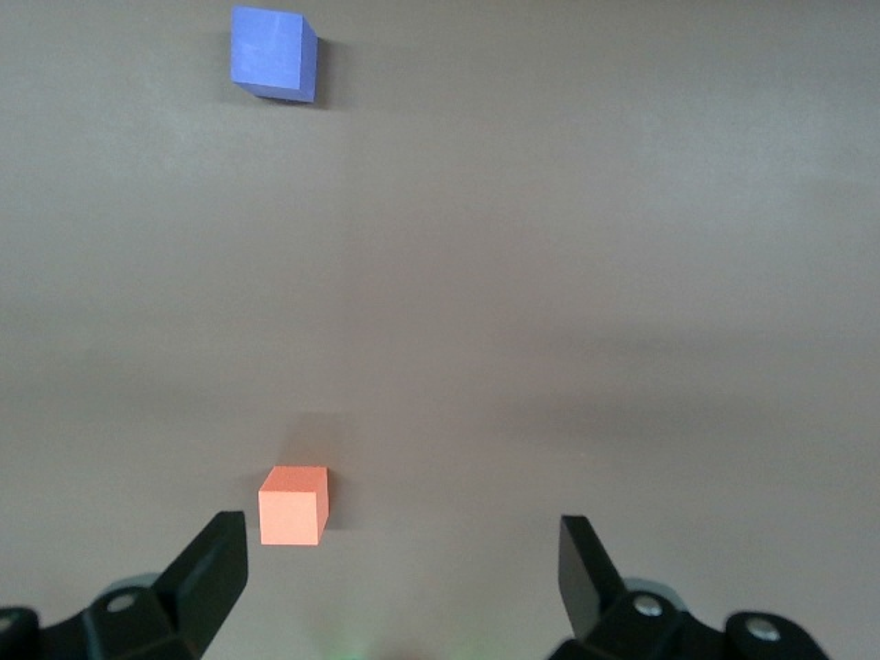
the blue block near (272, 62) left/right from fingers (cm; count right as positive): -13.4
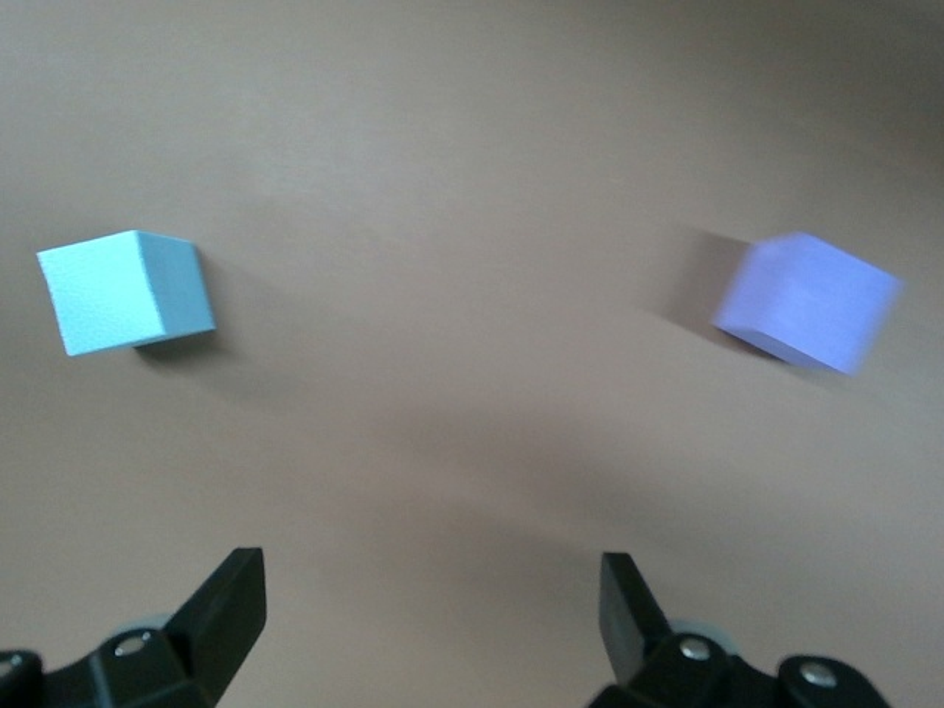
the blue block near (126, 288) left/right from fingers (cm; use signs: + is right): -18.4
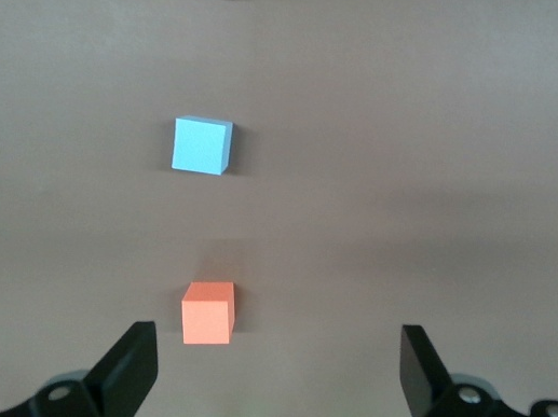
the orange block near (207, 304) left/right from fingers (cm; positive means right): -12.0
